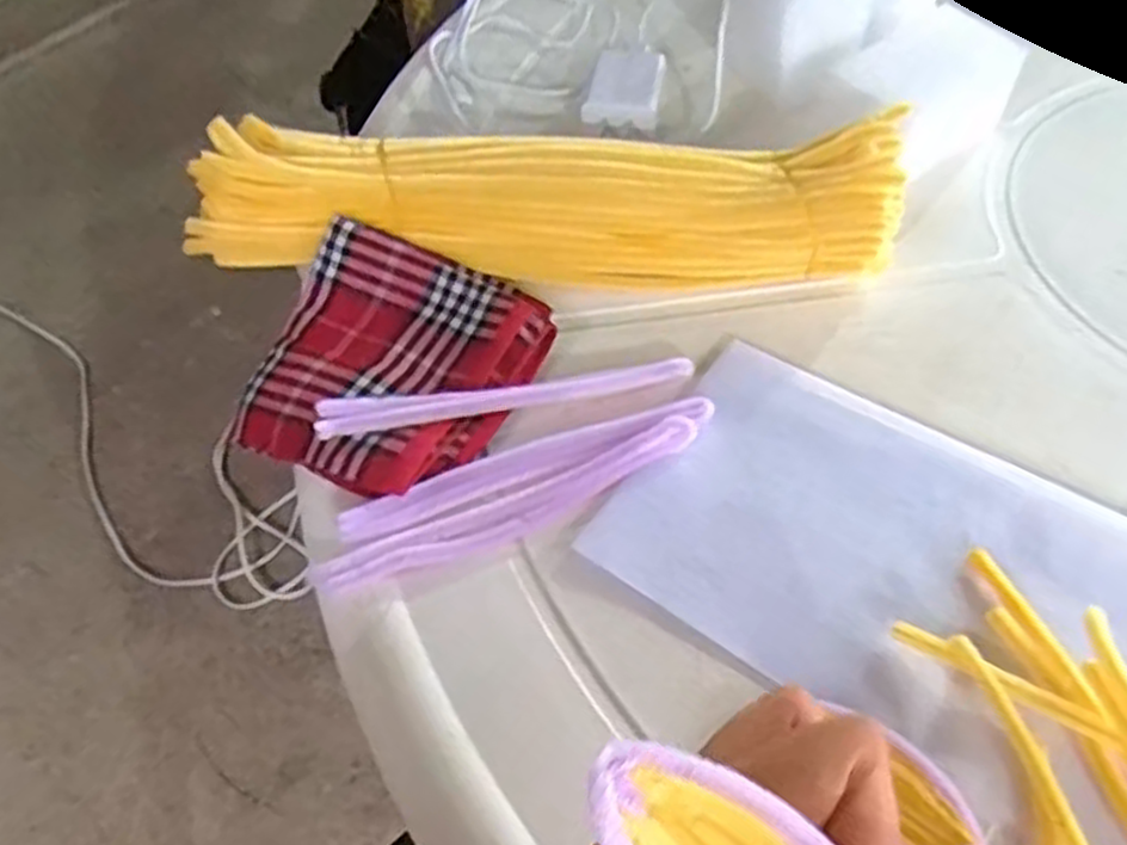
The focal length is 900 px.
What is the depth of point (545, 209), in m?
0.36
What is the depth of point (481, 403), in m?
0.34
